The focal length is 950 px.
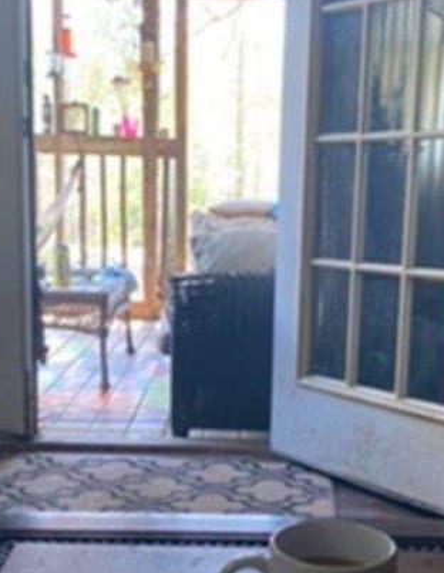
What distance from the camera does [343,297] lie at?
2704 millimetres

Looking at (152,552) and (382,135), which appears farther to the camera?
(382,135)

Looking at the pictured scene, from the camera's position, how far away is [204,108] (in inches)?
243

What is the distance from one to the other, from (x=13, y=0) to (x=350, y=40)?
1067mm

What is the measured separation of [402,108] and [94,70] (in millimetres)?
3977

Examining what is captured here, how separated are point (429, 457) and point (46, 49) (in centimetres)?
447

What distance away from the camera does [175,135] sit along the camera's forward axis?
20.1 feet

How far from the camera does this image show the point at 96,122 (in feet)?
20.2

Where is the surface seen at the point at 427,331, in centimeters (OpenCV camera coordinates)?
(54, 12, 250)

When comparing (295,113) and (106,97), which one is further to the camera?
(106,97)

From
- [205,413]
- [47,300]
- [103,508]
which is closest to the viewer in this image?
[103,508]

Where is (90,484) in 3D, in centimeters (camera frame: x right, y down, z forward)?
(-38, 58, 274)

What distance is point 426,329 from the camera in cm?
250

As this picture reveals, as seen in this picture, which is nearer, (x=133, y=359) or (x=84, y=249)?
(x=133, y=359)

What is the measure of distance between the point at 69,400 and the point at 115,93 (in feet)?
9.43

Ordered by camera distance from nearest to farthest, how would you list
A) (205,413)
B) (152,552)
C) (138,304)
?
(152,552), (205,413), (138,304)

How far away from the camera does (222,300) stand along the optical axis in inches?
122

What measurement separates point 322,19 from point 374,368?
3.27 feet

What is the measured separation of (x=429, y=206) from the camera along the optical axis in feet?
8.17

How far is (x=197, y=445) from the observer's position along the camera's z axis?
3.10m

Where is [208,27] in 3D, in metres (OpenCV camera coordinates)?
(-0.09, -1.66, 6.12)

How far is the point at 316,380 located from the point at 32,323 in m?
0.98

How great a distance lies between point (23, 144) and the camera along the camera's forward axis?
3015 mm
